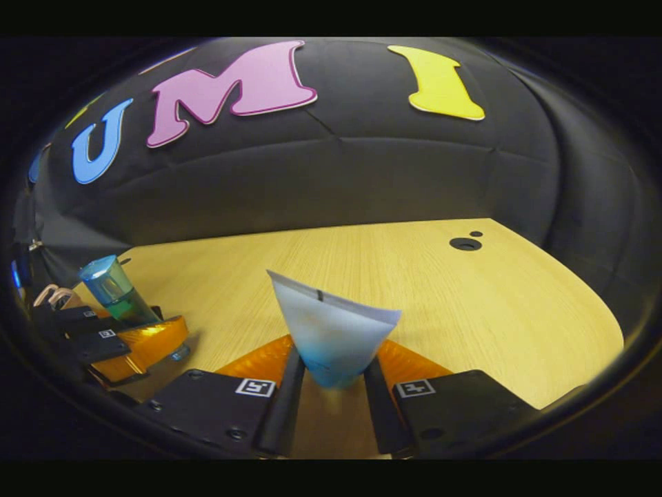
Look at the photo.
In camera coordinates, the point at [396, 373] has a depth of 8cm.
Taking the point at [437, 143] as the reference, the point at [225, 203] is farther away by 11cm.
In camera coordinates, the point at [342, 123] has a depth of 33cm.
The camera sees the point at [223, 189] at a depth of 41cm.
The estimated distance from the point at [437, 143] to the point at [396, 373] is 45cm.
